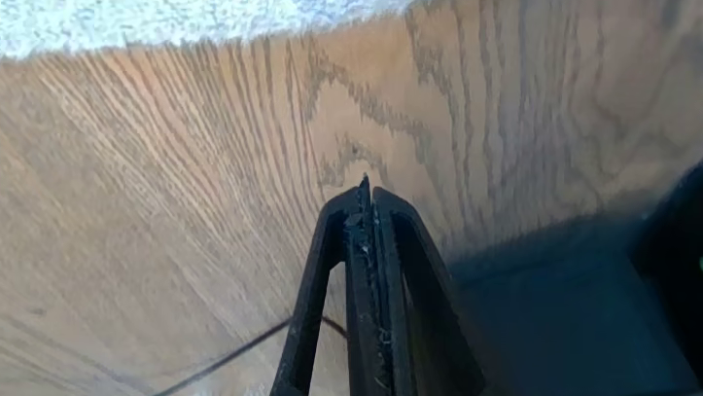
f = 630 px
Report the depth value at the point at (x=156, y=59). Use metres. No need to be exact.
It's 0.32 m away.
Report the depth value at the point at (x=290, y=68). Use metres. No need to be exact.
It's 0.34 m away.
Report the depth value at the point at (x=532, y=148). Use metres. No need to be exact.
It's 0.43 m away.
